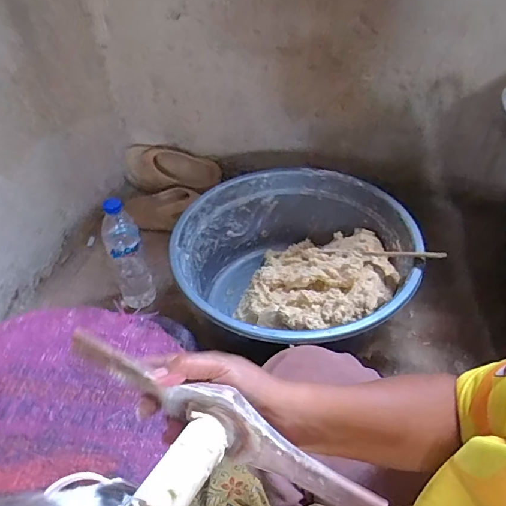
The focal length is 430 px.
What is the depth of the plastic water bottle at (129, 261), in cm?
80.5
